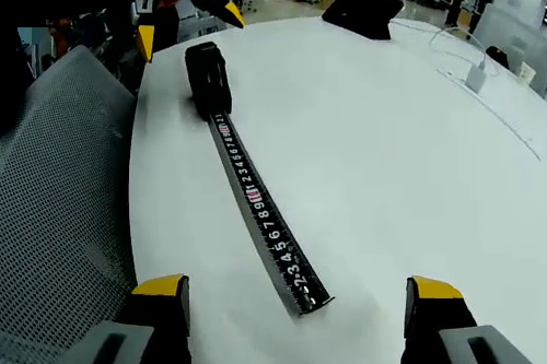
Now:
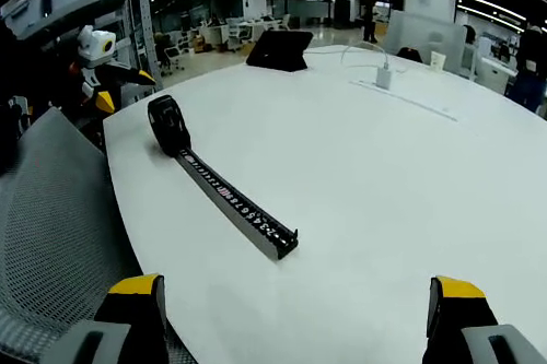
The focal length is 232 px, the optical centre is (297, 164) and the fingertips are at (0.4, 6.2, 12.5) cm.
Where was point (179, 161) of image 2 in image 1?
[212, 128]
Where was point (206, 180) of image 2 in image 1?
[232, 165]
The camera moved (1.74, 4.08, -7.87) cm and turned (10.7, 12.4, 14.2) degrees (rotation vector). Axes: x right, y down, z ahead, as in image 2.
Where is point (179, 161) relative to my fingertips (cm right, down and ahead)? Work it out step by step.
In image 1: (212, 128)
Lens distortion: large, but it mostly cancels out here
Without the rotation = (212, 128) rotated by (-10.7, -12.4, -14.2) degrees = (148, 201)
Parallax in y = 201 - 161 = 40 px
Pixels from centre = 201 - 164 = 37 px
Depth = (focal length × move down - pixels from centre × move ahead) / parallax = (232 × 4.08 - 37 × (-7.87)) / 40 = (946.56 - (-291.19)) / 40 = 1237.75 / 40 = 30.9 cm
Right of the camera ≈ -17.1 cm
Down from the camera ≈ -0.5 cm
Offset = (right, down, depth) - fingertips = (-17.1, -0.5, 30.9) - (0.4, 6.2, 12.5) = (-17.5, -6.7, 18.4) cm
Between the fingers? no
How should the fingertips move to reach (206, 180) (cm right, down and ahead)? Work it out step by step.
In image 1: (232, 165)
Lens distortion: small
Without the rotation = (232, 165) rotated by (-10.7, -12.4, -14.2) degrees = (179, 235)
Parallax in y = 235 - 180 = 55 px
Pixels from centre = 235 - 164 = 71 px
Depth = (focal length × move down - pixels from centre × move ahead) / parallax = (232 × 4.08 - 71 × (-7.87)) / 55 = (946.56 - (-558.77)) / 55 = 1505.33 / 55 = 27.4 cm
Right of the camera ≈ -11.4 cm
Down from the camera ≈ 2.1 cm
Offset = (right, down, depth) - fingertips = (-11.4, 2.1, 27.4) - (0.4, 6.2, 12.5) = (-11.8, -4.1, 14.9) cm
Between the fingers? no
